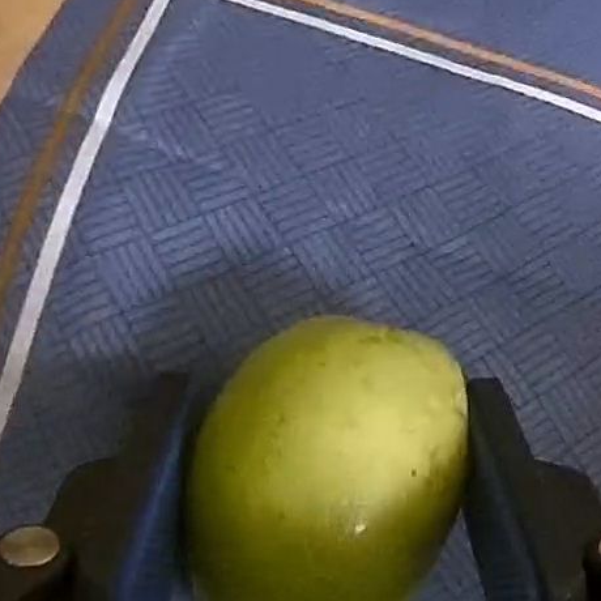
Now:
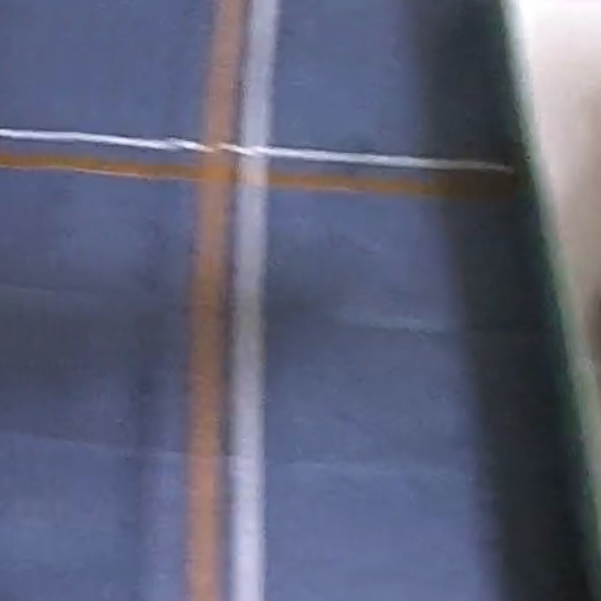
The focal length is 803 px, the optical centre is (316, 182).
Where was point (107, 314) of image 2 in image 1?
out of view
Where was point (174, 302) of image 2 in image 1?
out of view
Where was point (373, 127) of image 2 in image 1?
out of view
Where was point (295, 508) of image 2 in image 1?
out of view
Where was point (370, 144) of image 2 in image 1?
out of view
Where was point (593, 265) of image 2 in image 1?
out of view
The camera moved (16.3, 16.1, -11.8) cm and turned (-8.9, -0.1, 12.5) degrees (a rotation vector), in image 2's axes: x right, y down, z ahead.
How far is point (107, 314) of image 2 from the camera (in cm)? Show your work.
Same point in image 1: out of view, so can't triangulate
Depth by eye: about 17.9 cm
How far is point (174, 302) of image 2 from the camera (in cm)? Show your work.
Same point in image 1: out of view, so can't triangulate
Depth by eye: about 18.2 cm
